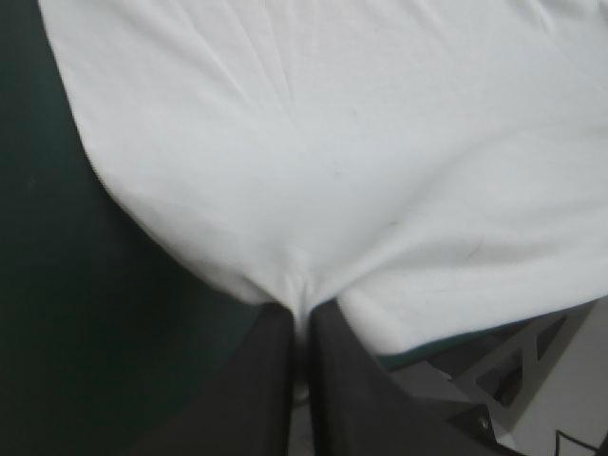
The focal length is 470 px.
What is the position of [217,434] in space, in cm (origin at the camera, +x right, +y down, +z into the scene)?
(-1.1, 3.0, 6.2)

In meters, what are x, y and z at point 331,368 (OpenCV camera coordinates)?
(0.005, 0.029, 0.083)

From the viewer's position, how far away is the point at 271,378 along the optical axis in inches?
3.14

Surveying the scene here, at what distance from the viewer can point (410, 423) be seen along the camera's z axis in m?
0.066

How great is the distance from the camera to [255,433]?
63 millimetres

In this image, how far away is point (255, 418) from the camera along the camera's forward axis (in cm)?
6.7

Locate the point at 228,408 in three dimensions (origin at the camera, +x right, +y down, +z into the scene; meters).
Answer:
(-0.011, 0.030, 0.070)

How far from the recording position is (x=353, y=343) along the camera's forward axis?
0.299ft

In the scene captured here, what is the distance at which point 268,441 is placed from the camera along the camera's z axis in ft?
0.203

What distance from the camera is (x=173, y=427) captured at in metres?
0.065

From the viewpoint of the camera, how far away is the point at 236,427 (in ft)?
0.212

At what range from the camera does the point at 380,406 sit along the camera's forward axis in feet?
0.232
